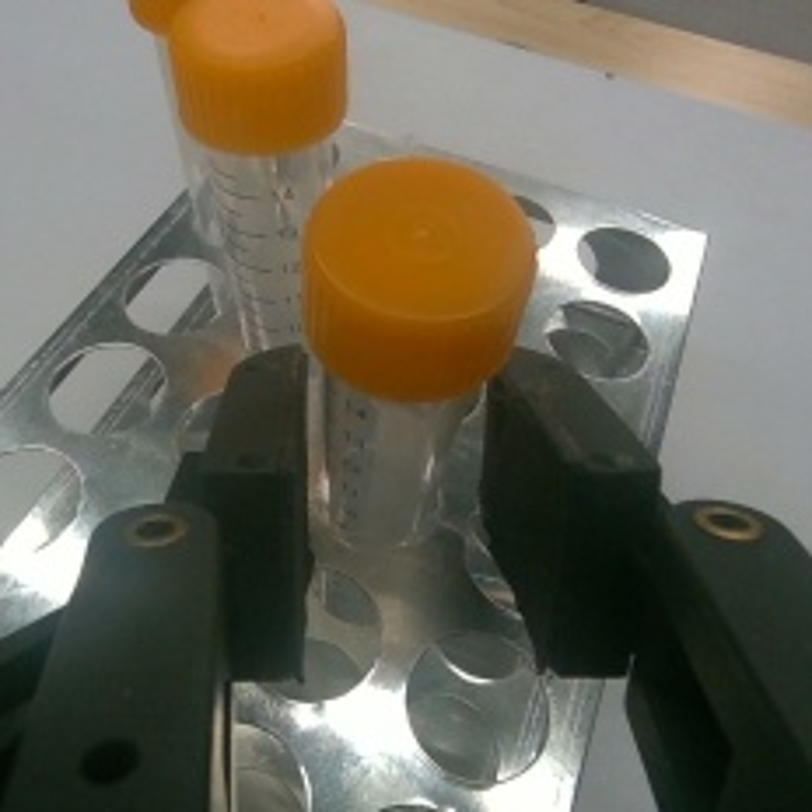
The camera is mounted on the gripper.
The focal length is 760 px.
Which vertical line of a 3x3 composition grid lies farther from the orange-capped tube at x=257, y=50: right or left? right
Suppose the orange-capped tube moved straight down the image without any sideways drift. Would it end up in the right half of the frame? no
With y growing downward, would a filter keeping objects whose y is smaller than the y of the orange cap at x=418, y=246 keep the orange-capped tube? yes
